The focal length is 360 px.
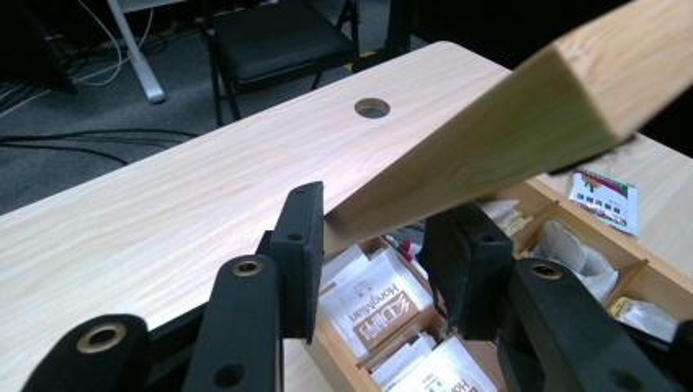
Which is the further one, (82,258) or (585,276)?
(82,258)

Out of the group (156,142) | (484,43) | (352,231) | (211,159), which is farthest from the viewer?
(156,142)

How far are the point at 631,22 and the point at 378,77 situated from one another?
0.536m

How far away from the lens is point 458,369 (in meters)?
0.226

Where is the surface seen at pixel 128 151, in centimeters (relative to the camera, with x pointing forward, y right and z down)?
(135.8, -84.0, -17.4)

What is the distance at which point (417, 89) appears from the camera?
20.90 inches

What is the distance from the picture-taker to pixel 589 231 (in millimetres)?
273

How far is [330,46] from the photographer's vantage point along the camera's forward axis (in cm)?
106.0

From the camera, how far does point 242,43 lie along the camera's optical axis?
105.4 cm

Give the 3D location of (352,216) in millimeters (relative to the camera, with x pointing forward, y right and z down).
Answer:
(102, 2, 6)

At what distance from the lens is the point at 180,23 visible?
1997 mm

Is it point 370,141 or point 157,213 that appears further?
point 370,141

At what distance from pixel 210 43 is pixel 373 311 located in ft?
3.004

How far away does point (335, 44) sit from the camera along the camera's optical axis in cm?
106.7

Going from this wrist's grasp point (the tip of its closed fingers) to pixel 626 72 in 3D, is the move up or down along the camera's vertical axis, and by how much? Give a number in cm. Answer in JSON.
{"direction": "up", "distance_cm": 2.1}

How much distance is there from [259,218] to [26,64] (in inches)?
61.85

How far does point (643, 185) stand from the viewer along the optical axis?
40.1cm

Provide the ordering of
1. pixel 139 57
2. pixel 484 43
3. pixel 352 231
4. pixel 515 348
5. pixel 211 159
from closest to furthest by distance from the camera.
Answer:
pixel 515 348, pixel 352 231, pixel 211 159, pixel 484 43, pixel 139 57

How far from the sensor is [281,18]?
117.2cm

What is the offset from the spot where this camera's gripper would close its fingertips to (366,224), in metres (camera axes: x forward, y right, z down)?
(-0.018, -0.004, 0.000)

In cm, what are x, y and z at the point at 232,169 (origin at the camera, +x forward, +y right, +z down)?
(41.1, -13.2, -3.1)

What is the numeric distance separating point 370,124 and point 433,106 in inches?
3.97

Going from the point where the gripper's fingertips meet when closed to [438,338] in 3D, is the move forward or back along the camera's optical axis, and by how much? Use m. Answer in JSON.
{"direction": "forward", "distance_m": 0.134}

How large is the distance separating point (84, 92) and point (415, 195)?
2016mm

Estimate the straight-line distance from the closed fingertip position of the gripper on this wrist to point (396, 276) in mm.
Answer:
144

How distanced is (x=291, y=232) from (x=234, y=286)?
1.8 cm

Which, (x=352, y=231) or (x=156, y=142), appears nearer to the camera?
(x=352, y=231)
